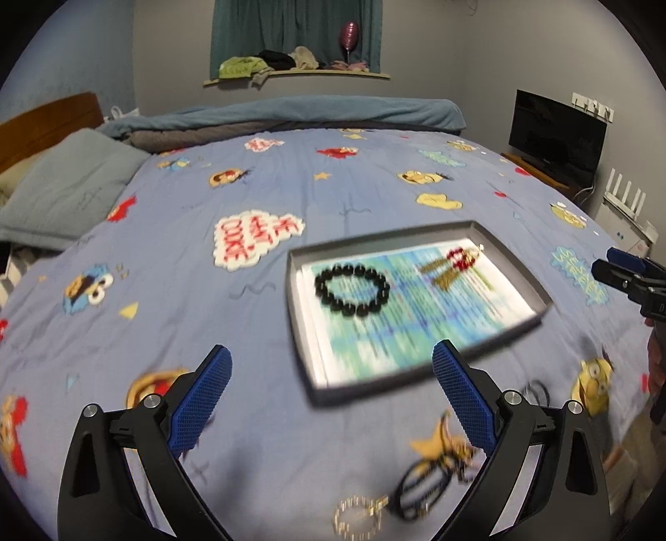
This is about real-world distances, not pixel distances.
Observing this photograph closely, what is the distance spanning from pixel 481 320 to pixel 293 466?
24.9 cm

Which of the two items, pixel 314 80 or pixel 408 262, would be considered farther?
pixel 314 80

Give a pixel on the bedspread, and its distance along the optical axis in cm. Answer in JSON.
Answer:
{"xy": [187, 316], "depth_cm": 26.8}

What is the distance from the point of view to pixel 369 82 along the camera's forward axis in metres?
1.812

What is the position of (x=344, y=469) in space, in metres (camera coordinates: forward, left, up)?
(0.158, -0.009, -0.152)

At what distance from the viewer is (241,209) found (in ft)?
1.488

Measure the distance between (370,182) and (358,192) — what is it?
6.6 centimetres

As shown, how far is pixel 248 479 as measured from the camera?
14.3 cm

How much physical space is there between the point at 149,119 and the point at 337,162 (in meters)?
0.961

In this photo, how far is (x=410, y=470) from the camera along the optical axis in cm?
15.6

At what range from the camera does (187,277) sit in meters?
0.314

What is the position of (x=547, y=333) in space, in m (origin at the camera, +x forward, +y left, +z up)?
(0.231, -0.268, -0.074)

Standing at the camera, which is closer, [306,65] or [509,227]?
[509,227]

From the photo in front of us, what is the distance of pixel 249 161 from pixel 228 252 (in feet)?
1.441

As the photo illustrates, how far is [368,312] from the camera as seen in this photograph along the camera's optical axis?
276mm

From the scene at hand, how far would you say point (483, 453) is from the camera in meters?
0.158

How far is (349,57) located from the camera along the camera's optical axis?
196.6 cm

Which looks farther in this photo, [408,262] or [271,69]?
[271,69]
